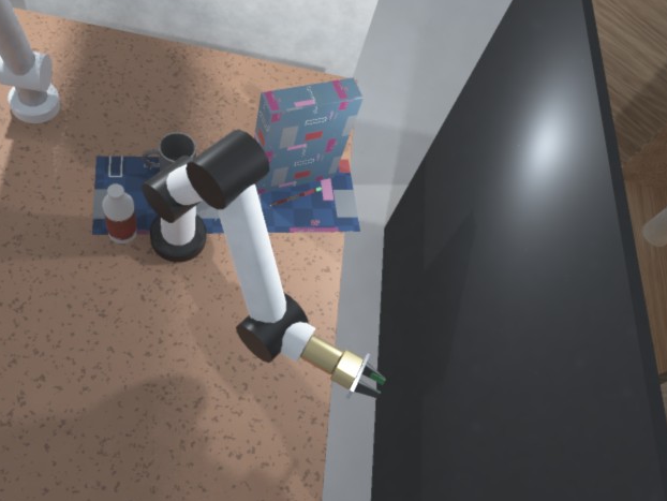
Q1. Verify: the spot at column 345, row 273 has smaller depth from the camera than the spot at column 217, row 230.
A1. no

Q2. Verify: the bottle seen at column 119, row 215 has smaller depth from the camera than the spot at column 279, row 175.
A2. yes

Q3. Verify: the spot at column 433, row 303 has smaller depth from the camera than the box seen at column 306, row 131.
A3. no

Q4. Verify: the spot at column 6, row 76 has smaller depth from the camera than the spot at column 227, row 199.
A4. no

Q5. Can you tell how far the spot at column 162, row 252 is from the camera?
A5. The depth is 1.29 m.

